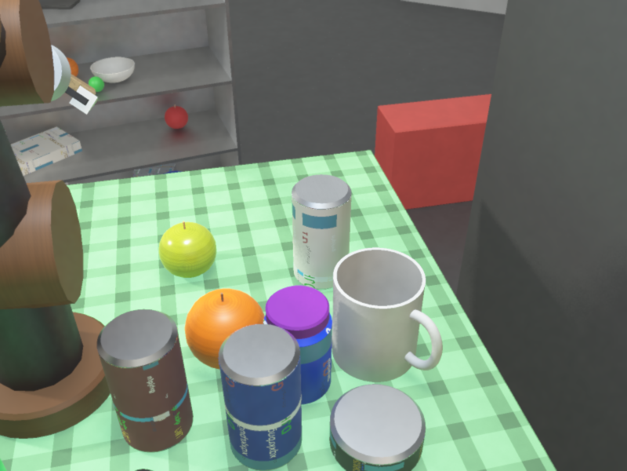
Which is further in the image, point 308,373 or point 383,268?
point 383,268

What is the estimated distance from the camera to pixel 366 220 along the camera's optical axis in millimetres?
870

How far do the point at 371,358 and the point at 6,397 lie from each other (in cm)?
34.1

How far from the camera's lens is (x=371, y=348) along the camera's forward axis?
2.041 feet

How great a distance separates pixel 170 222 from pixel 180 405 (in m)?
0.349

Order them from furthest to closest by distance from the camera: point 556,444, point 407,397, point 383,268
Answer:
1. point 556,444
2. point 383,268
3. point 407,397

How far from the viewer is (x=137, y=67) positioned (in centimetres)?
189.0

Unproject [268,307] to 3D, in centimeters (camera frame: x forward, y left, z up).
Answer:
(58.4, 4.1, -6.5)

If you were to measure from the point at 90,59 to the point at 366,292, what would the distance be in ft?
5.038

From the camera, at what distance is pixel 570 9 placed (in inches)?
31.09

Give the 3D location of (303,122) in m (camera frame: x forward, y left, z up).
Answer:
(2.553, 0.039, 0.443)

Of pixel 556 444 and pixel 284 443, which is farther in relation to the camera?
pixel 556 444

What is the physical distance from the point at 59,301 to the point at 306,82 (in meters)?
2.440

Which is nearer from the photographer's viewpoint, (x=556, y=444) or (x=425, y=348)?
(x=425, y=348)

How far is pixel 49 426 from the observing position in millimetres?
592

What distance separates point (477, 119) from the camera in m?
1.950

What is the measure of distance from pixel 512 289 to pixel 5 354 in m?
0.753

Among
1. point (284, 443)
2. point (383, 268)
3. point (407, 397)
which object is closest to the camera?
point (284, 443)

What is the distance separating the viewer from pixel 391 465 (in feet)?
1.787

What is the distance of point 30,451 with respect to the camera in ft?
1.932

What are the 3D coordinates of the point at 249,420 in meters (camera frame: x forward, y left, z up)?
(0.527, 0.052, -0.150)

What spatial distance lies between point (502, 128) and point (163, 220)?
1.735ft

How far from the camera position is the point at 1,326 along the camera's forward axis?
0.549 m
